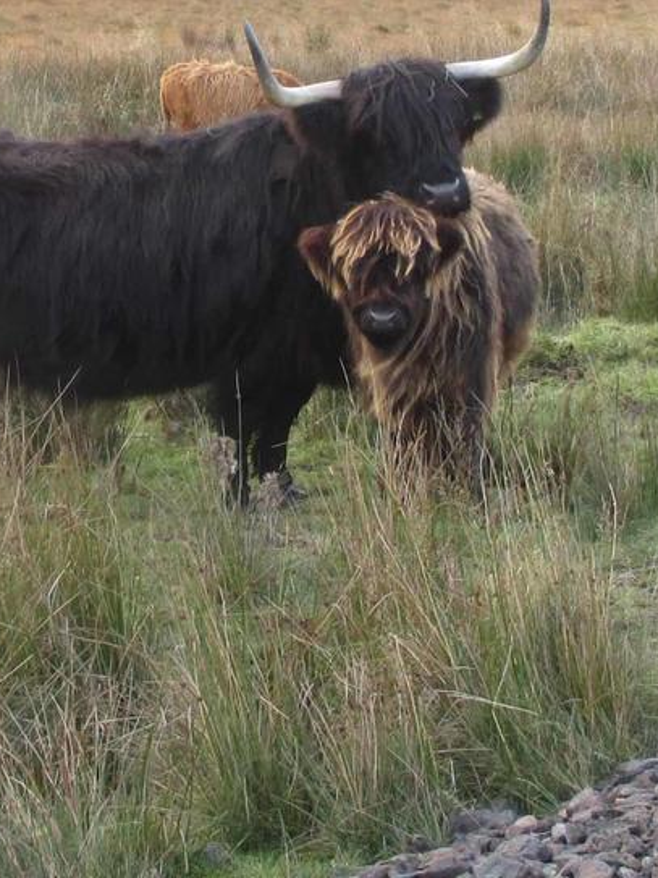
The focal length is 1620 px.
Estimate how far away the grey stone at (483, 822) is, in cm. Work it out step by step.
Endpoints: (449, 826), (517, 815)
Real size ≈ 13.8 cm
Apparent size = √((517 − 449)² + (826 − 815)²) = 69 px
Depth = focal length × real size / apparent size = 1620 × 13.8 / 69 = 324.0 cm
